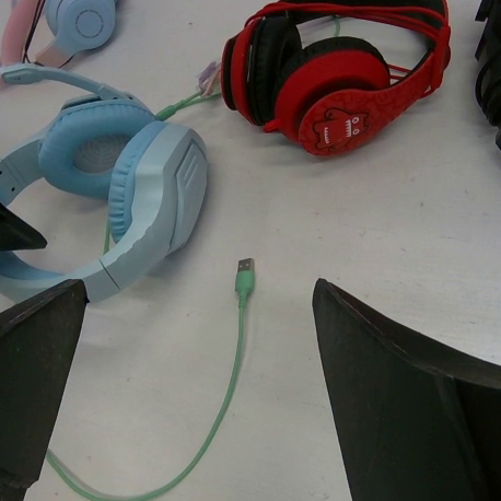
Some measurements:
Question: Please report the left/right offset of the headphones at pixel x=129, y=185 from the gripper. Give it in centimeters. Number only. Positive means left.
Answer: 5.8

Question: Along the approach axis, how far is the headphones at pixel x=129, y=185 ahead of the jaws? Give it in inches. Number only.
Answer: 5.9

